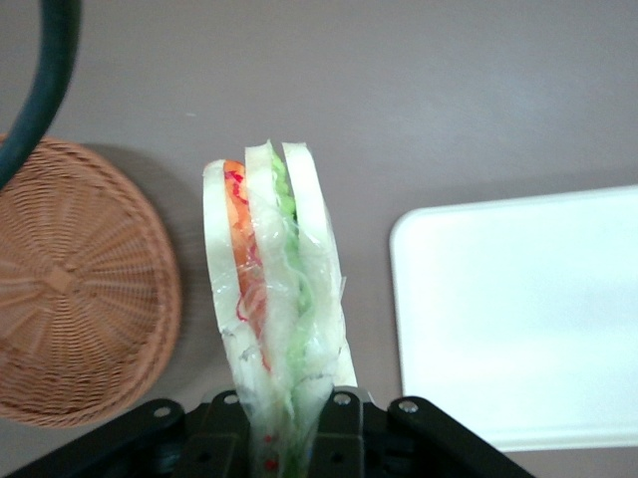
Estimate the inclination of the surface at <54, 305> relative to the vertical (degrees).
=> 85°.
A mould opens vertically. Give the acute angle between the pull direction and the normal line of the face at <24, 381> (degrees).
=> 60°.
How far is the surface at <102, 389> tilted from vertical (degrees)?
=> 31°.
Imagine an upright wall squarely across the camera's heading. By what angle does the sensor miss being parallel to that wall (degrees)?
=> 81°.
